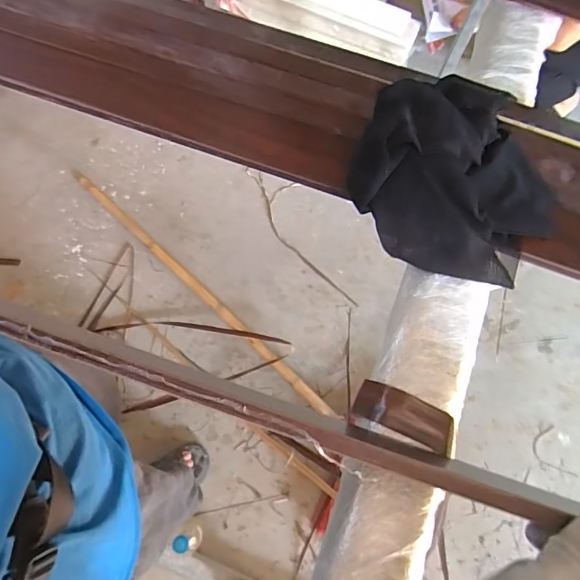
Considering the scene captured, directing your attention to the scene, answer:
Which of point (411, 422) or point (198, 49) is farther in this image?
point (198, 49)

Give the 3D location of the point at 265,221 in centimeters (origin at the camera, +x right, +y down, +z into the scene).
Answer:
(-7.6, -21.2, 139.0)

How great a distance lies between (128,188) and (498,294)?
1.14 meters

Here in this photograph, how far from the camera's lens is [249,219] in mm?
1387

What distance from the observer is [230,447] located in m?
1.16

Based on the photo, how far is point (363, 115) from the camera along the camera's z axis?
1.212 ft

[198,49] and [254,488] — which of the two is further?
[254,488]

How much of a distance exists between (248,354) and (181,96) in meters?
0.94

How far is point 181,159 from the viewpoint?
142.6cm

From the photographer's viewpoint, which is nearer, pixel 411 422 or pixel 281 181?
pixel 411 422

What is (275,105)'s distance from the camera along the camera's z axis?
1.229 ft

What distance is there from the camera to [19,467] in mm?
272

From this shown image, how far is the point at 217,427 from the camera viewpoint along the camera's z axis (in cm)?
115.7

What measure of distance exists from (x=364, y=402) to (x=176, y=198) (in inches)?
47.42

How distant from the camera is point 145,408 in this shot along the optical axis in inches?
46.24

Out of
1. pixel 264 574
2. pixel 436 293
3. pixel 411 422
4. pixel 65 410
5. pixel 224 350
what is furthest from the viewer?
pixel 224 350

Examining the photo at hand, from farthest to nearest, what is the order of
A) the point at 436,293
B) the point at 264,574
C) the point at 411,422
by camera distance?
the point at 264,574 > the point at 436,293 > the point at 411,422

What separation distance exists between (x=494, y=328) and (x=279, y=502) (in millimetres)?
740

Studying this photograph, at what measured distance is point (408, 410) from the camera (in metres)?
0.29

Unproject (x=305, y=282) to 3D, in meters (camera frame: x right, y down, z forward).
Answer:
(0.046, -0.021, 1.332)

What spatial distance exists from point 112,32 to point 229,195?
1.00 meters

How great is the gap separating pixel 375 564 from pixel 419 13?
4.983 feet

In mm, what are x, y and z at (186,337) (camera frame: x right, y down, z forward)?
(-288, 133, 1255)
